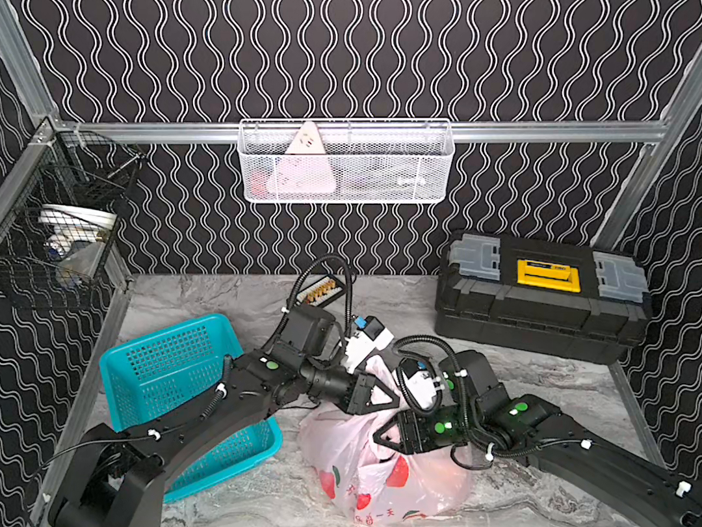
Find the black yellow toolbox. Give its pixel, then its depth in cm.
(602, 295), 95.2 cm
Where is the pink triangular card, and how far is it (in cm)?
(290, 174), 88.9 cm
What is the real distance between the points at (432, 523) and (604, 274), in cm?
60.8
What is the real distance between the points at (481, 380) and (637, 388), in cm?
61.5
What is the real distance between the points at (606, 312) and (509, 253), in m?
0.222
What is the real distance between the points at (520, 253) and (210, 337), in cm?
68.4
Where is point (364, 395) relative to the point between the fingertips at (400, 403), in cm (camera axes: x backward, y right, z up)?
3.9, -6.0, 1.8
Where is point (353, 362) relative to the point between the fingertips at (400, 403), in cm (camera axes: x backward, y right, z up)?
3.9, -7.6, 6.6
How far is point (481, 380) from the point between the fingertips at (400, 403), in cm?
14.9
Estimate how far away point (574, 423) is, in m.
0.581
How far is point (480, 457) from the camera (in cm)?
93.4
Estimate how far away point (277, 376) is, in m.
0.622
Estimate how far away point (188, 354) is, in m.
1.035
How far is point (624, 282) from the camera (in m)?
0.971
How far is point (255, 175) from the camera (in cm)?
89.3
